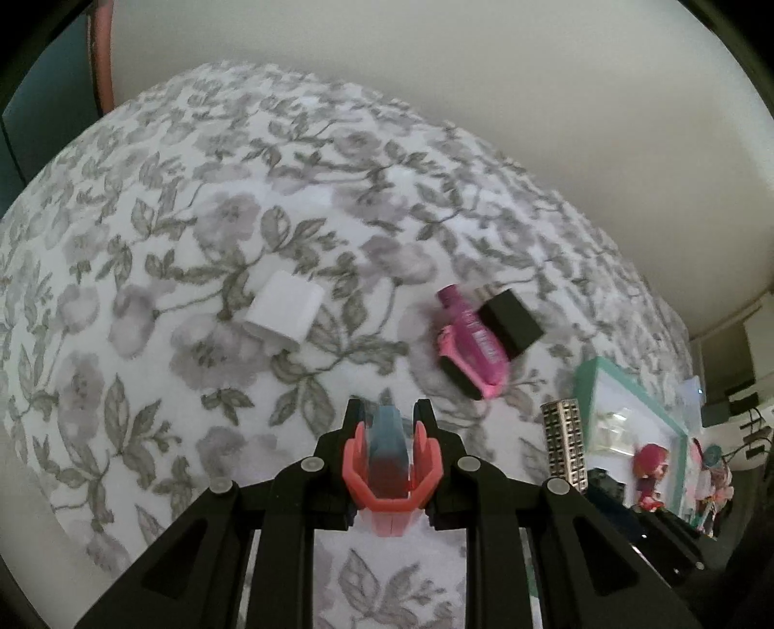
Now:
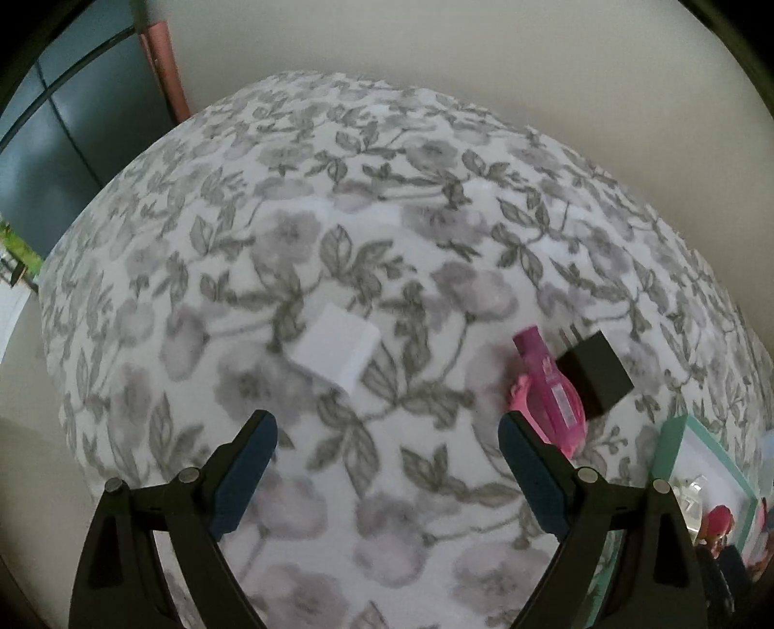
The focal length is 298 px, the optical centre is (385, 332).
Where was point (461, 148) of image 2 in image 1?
[384, 139]
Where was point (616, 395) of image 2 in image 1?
[530, 339]
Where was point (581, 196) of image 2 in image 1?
[491, 182]
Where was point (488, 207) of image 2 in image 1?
[408, 190]
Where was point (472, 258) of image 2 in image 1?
[395, 232]
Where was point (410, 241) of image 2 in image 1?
[341, 219]
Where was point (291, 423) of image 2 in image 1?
[249, 383]
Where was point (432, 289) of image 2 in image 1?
[362, 258]
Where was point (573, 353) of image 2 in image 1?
[488, 307]
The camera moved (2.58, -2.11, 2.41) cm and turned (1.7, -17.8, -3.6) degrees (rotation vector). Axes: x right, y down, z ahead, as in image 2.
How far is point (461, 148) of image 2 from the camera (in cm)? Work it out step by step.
Same point in image 1: (384, 139)
Lens distortion: too large to triangulate
Depth by eye: about 29.4 cm
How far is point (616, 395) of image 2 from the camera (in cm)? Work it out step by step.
Same point in image 1: (530, 339)
Lens distortion: too large to triangulate
Depth by eye: about 15.0 cm
